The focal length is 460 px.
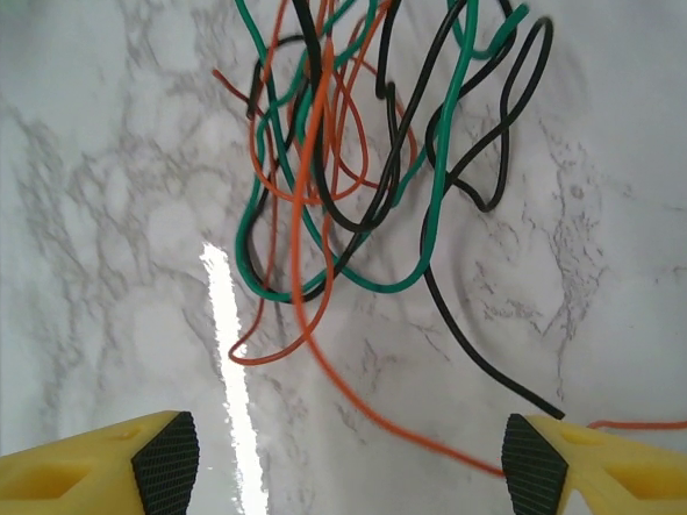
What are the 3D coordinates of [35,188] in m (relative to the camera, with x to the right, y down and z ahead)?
(-0.138, -0.031, 0.205)

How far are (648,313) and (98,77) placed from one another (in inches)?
9.72

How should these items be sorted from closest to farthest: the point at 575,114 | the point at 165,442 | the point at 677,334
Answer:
the point at 165,442 < the point at 677,334 < the point at 575,114

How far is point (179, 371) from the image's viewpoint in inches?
6.78

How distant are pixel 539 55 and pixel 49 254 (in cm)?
21.6

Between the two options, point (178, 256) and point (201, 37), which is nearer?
point (178, 256)

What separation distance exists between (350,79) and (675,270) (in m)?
0.14

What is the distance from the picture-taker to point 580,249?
6.19 inches

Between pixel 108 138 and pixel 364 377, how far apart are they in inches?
6.03

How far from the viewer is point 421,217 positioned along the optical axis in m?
0.17

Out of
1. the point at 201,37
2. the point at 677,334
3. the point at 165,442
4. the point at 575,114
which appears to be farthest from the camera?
the point at 201,37

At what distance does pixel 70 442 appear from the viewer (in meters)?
0.08

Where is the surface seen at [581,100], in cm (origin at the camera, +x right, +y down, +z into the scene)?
(8.9, -5.9, 17.0)

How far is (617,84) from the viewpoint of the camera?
0.17 metres

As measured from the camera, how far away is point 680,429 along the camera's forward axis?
5.47 inches

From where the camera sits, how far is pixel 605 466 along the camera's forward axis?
6.8 cm

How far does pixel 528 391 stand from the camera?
0.485 ft

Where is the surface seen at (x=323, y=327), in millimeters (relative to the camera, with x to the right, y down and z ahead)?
(-7, 25, 167)

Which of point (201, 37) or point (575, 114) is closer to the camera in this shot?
point (575, 114)

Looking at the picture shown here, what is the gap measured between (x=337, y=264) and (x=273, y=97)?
7.6cm

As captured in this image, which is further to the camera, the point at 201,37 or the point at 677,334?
the point at 201,37

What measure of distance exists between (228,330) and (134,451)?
0.10 m

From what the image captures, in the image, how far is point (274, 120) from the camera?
0.18 m
